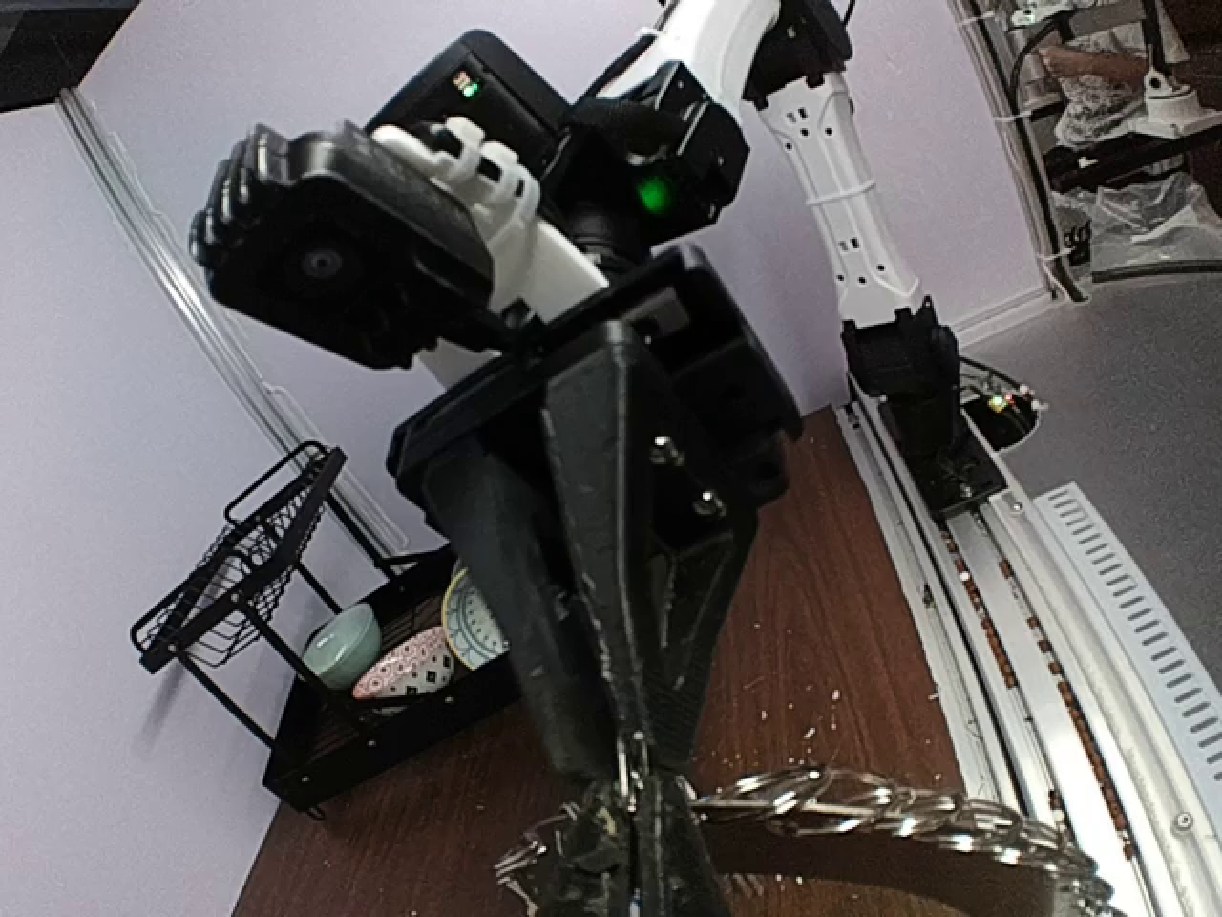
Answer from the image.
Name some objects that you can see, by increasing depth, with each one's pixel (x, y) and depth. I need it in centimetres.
1. pink patterned bowl: [424, 663]; 54.6 cm
2. black metal dish rack: [327, 742]; 63.3 cm
3. light green bowl: [340, 652]; 64.7 cm

